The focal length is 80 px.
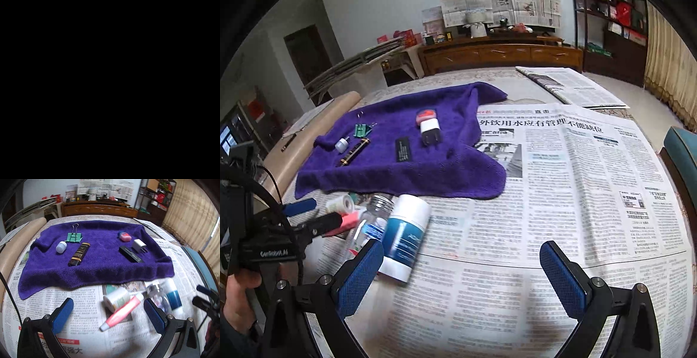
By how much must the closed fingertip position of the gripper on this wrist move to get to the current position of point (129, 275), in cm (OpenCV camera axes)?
(3.7, -3.4, 1.5)

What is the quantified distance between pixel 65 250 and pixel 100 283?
0.12 meters

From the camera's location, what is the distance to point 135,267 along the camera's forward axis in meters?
0.14

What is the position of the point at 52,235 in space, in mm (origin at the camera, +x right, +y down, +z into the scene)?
(-170, -118, 193)

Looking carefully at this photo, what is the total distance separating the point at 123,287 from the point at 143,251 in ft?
0.38

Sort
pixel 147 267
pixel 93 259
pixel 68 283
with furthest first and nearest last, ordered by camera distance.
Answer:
pixel 93 259 → pixel 147 267 → pixel 68 283

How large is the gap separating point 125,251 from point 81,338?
0.19 meters

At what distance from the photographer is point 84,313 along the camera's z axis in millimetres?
116

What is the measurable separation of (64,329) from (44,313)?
45mm

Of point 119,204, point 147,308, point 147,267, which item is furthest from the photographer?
point 119,204

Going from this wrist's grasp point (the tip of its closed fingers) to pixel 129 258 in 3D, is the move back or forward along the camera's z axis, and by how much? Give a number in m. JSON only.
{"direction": "forward", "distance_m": 0.061}

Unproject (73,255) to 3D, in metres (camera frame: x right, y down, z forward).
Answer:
(-0.074, -0.042, 0.165)

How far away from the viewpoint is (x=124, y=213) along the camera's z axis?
1.62 m

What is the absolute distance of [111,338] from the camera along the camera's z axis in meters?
0.10

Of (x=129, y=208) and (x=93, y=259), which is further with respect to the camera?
(x=129, y=208)

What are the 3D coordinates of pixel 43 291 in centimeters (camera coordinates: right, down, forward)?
(-12.3, 3.2, 12.1)

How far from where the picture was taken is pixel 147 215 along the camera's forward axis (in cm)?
173.9

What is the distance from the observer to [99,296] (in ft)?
0.45

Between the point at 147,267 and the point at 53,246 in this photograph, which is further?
the point at 53,246

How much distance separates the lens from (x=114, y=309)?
10.6 centimetres

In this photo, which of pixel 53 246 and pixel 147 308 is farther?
pixel 53 246

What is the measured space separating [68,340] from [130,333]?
0.10 meters

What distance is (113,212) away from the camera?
1.57m

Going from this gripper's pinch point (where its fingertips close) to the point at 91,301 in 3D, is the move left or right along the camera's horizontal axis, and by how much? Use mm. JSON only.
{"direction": "left", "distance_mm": 27}

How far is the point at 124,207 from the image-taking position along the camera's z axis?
152.4cm

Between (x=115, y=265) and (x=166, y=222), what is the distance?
2.93 metres

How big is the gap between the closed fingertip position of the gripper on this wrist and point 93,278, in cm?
3.8
